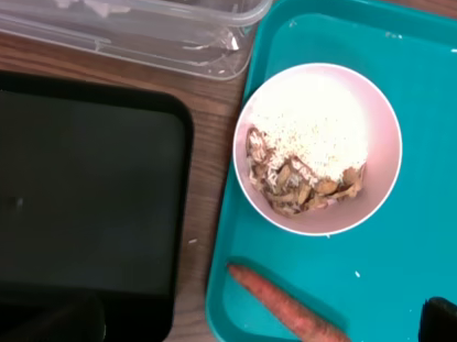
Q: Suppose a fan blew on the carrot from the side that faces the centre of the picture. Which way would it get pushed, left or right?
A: Right.
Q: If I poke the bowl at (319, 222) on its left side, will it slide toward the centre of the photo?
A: No.
